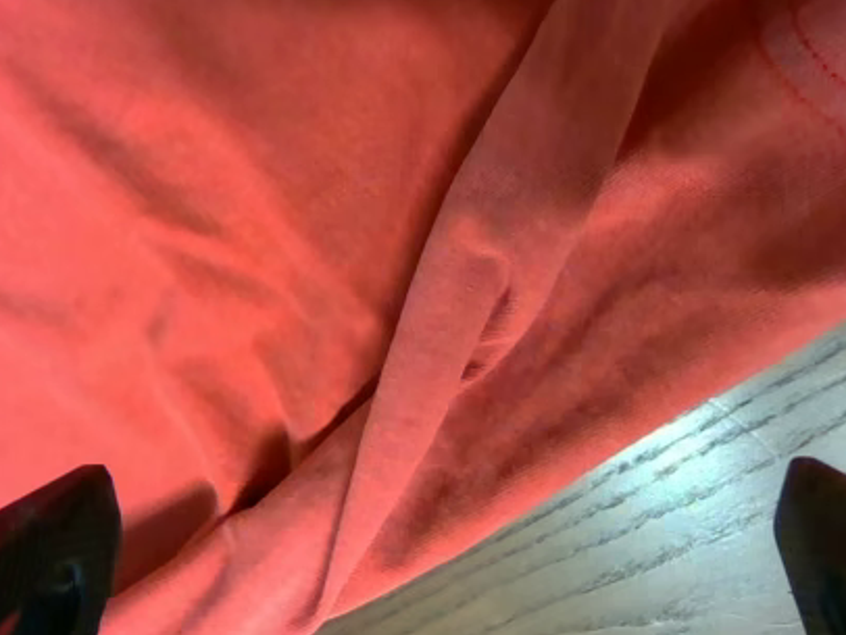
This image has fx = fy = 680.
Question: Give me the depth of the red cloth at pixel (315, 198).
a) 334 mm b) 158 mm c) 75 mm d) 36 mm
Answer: b

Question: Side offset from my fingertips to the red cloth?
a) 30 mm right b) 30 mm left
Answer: b

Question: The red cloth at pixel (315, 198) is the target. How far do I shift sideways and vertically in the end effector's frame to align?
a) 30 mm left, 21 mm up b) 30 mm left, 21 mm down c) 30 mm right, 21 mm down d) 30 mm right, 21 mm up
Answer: a

